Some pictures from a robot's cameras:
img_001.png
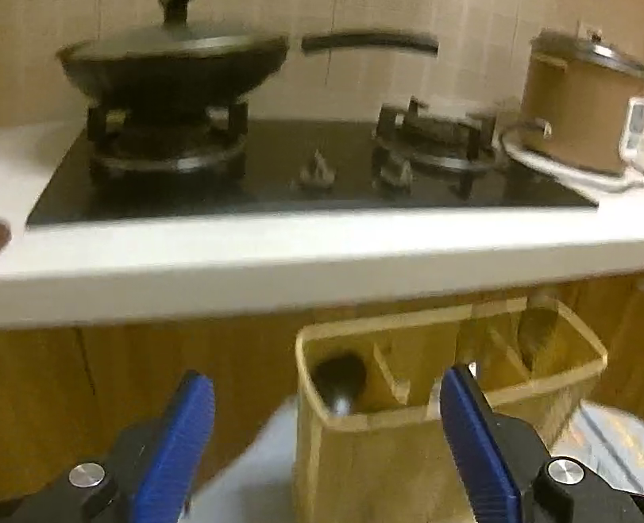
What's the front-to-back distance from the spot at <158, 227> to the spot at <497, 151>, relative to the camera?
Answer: approximately 34.4 centimeters
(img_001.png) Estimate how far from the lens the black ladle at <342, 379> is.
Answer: approximately 27.4 centimeters
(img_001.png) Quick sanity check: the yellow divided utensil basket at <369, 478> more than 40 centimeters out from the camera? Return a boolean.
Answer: false
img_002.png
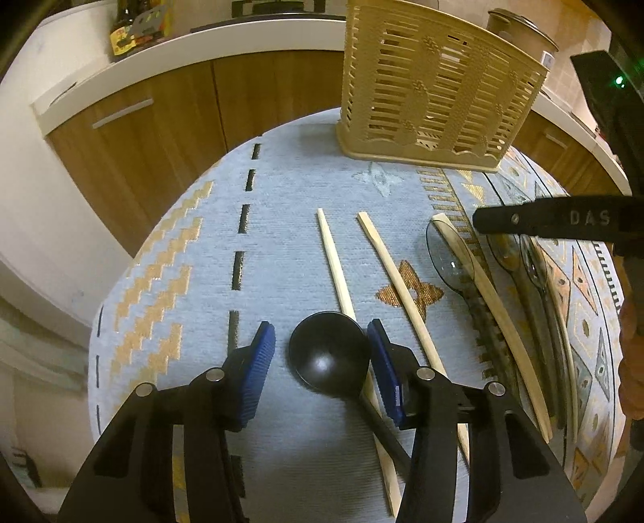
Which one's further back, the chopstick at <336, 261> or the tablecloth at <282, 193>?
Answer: the tablecloth
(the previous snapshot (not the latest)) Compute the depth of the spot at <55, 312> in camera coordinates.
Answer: approximately 36.1 centimeters
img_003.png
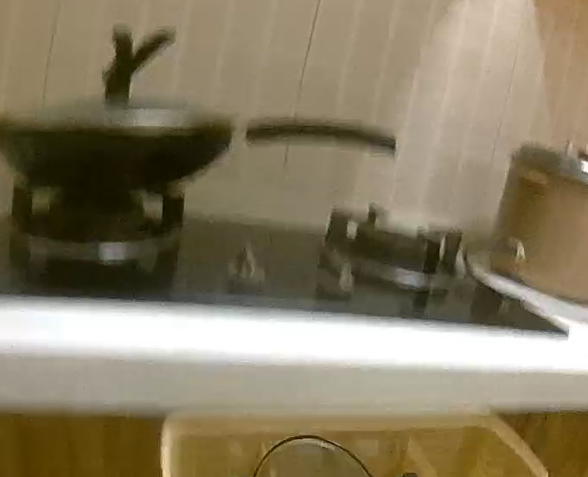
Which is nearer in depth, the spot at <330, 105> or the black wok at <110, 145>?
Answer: the black wok at <110, 145>
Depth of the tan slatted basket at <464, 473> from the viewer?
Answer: approximately 27.5 centimeters
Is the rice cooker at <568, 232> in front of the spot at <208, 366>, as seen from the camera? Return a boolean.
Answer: false
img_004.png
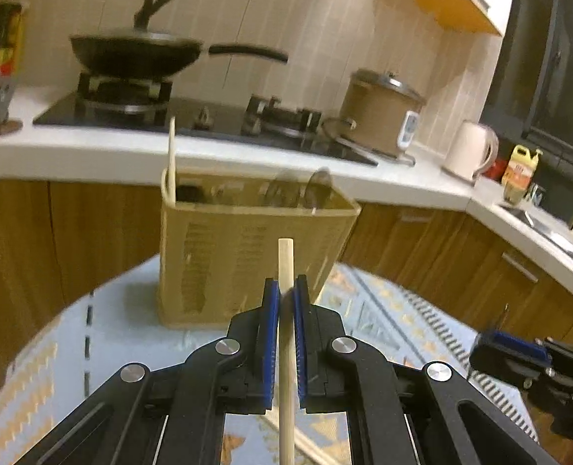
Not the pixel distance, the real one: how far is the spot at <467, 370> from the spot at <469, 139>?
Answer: approximately 96.1 centimeters
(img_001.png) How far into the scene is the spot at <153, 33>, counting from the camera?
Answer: approximately 51.1 centimeters
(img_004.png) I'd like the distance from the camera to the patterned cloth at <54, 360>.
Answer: approximately 20.0 centimeters
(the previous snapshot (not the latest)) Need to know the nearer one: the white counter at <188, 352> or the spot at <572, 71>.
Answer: the white counter at <188, 352>
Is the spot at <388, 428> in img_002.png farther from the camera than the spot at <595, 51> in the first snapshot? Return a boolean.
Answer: false
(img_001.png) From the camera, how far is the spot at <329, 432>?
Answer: approximately 22.0 centimeters
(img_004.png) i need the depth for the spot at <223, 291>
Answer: approximately 28.1 centimeters
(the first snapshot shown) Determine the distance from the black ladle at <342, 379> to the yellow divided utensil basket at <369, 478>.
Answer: approximately 5.9 centimeters
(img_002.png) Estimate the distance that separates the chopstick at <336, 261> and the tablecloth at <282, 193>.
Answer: approximately 7.1 centimeters
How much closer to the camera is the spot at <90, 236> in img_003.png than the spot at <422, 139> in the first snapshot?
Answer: 14.7 centimeters
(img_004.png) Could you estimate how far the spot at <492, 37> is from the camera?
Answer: approximately 100.7 centimeters
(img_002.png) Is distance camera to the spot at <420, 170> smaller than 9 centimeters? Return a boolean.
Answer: false
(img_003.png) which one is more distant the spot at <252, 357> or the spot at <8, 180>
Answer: the spot at <8, 180>
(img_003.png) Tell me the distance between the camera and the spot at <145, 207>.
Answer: approximately 67.9 centimeters
